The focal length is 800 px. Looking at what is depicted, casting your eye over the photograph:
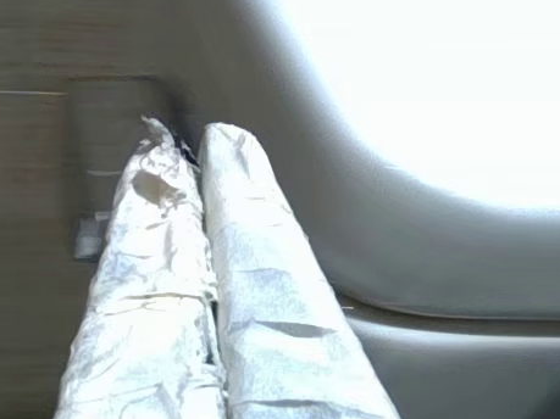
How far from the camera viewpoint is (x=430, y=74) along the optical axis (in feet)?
0.470

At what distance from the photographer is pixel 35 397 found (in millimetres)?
565

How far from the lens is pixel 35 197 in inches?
17.00

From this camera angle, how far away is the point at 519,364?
0.151 meters

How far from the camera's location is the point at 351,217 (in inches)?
5.24

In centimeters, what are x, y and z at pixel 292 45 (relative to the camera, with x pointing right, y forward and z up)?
(0.1, 14.7, 3.0)

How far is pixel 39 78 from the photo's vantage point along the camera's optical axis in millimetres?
379

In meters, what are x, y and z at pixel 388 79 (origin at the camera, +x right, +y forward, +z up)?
(0.017, 0.140, 0.022)

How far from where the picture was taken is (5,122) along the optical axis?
39.0cm

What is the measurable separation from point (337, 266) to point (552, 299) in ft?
0.117

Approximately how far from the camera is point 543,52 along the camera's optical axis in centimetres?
16.0

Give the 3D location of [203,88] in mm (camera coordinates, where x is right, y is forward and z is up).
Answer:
(-19, 184, 29)

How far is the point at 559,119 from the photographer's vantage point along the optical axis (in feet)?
0.478
